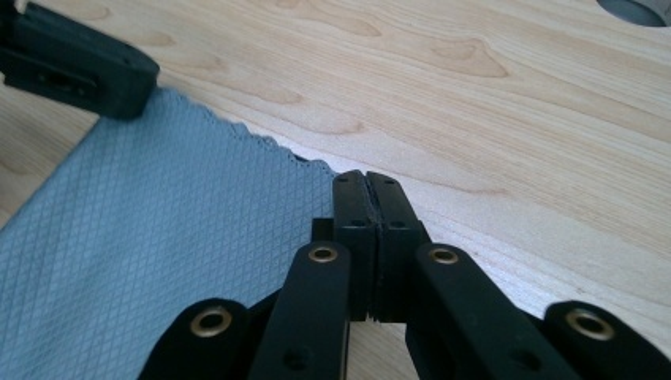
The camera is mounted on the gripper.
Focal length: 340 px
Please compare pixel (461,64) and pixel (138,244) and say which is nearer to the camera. pixel (138,244)
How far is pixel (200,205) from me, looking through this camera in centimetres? 11.8 centimetres
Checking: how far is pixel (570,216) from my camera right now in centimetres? 13.2 centimetres
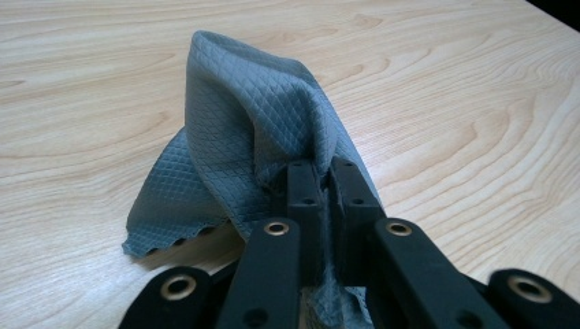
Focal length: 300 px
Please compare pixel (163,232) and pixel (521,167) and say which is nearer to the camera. pixel (163,232)
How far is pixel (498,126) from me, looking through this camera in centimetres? 25.5 centimetres
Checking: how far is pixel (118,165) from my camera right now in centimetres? 17.0 centimetres
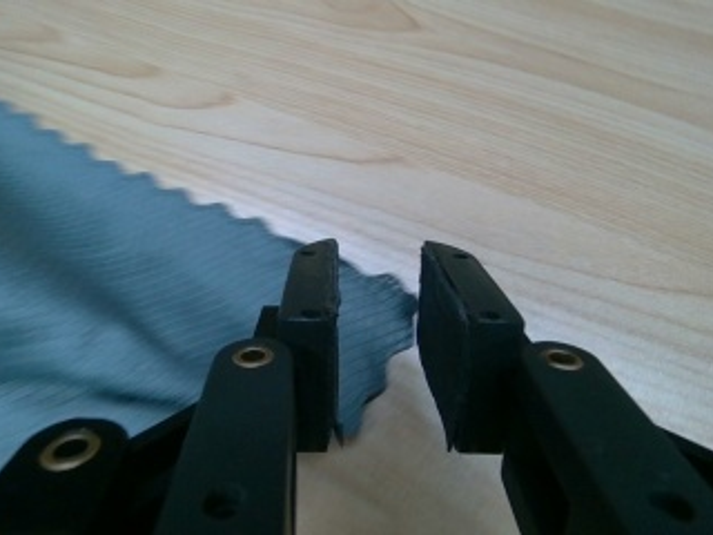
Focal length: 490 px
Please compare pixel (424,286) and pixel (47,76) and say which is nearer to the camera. pixel (424,286)
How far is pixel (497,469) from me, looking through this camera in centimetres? 11.7 centimetres
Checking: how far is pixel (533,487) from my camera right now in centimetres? 6.9 centimetres
